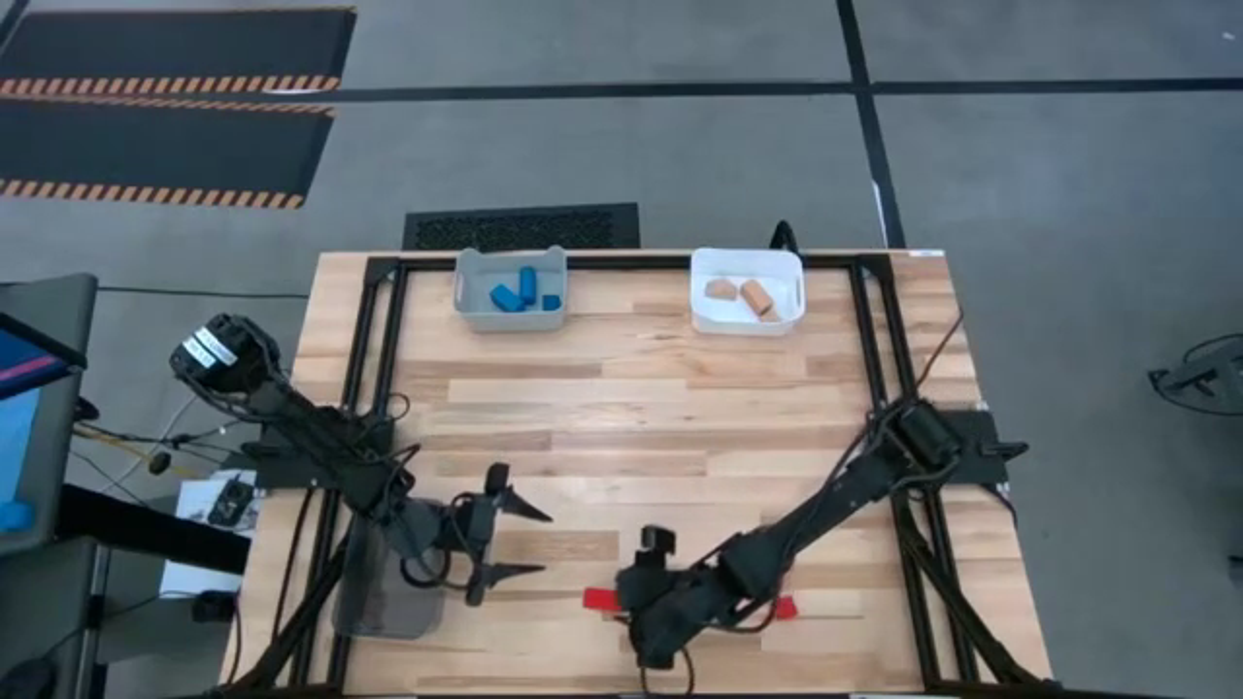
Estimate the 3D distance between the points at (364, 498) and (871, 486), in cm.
60.3
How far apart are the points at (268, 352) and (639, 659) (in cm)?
58.0
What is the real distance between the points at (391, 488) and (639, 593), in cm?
34.5
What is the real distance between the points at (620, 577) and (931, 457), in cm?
40.0
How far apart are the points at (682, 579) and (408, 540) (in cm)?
33.9
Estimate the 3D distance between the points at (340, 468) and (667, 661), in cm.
47.7
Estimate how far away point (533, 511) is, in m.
0.86
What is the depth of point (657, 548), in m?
0.84
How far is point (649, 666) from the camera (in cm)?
77.6
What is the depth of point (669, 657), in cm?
79.7
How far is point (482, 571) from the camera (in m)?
0.80
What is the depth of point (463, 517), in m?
0.79
